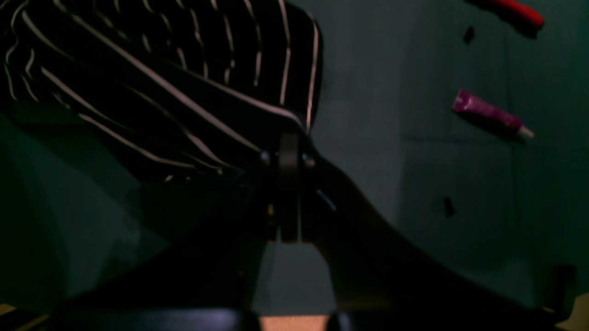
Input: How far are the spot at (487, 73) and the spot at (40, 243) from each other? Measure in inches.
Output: approx. 17.7 inches
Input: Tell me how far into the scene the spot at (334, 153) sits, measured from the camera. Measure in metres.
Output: approx. 0.239 metres
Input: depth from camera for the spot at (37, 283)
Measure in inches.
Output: approx. 7.7 inches
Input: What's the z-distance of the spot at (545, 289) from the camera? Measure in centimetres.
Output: approx. 25.3 centimetres
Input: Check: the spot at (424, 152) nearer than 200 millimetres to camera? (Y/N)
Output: N
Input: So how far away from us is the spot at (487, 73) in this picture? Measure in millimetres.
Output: approx. 272 millimetres
